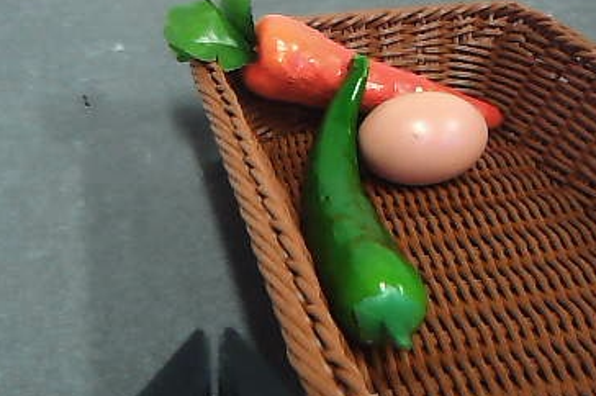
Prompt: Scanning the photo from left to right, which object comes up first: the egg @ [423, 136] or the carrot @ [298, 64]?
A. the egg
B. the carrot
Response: B. the carrot

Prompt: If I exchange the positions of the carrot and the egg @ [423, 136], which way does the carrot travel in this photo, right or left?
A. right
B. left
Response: A. right

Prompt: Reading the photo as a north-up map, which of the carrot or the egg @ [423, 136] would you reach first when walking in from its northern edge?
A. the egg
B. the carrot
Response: B. the carrot

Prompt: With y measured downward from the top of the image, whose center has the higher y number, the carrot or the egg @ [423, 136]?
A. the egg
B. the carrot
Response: A. the egg

